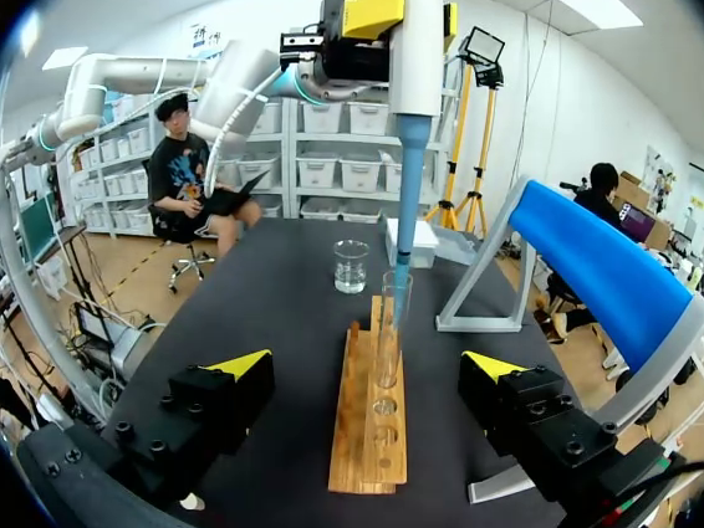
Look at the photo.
Which is nearer to us in this shot, pixel (270, 411) or pixel (199, 230)?
A: pixel (270, 411) B: pixel (199, 230)

A: pixel (270, 411)

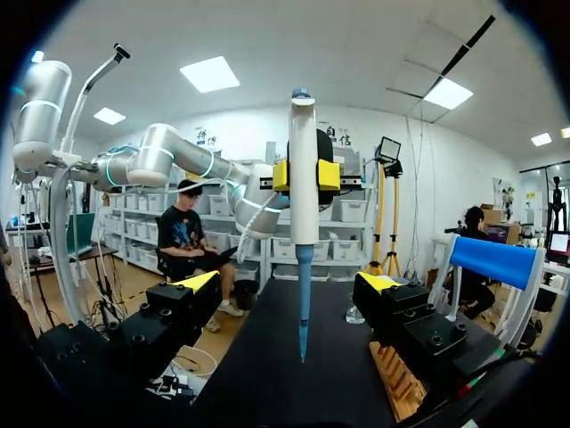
Which is nearer to us in this shot, pixel (343, 56) or pixel (232, 142)?
A: pixel (232, 142) B: pixel (343, 56)

B: pixel (343, 56)

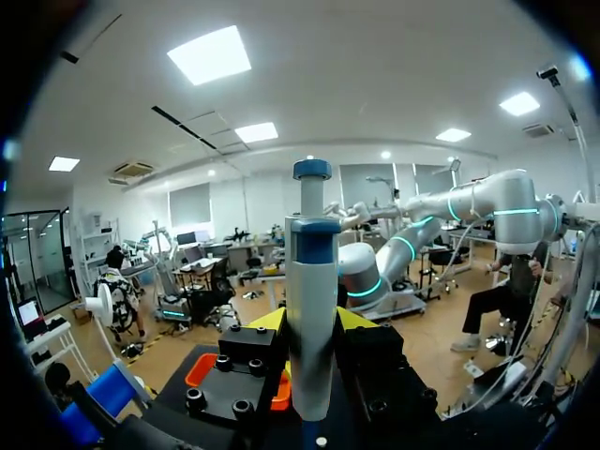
Which is nearer to us in this shot, pixel (194, 314) or pixel (189, 152)?
A: pixel (189, 152) B: pixel (194, 314)

B: pixel (194, 314)

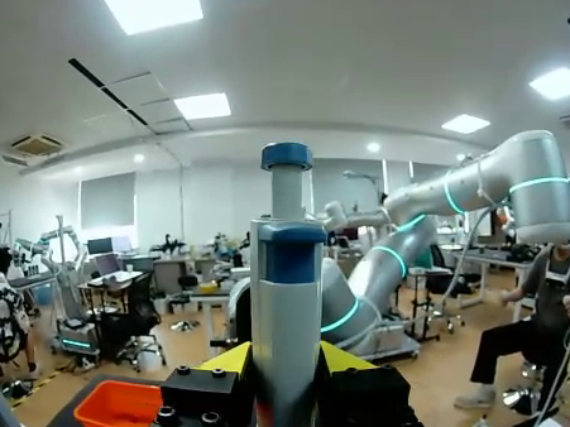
Which is nearer to us in this shot, pixel (282, 416) or pixel (410, 118)?
A: pixel (282, 416) B: pixel (410, 118)

A: pixel (282, 416)

